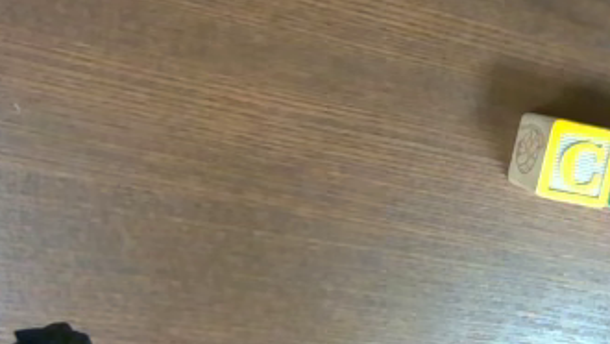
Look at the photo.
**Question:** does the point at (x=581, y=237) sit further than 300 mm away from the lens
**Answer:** no

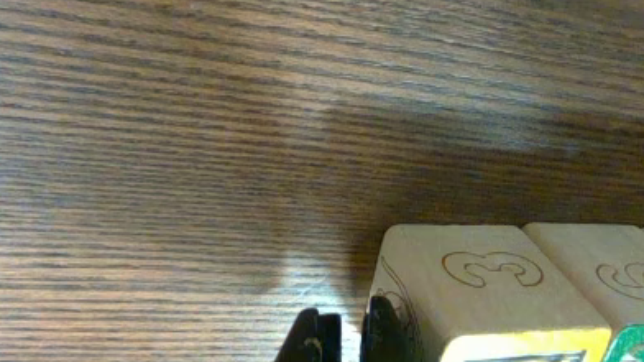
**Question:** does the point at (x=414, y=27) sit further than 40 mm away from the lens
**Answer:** yes

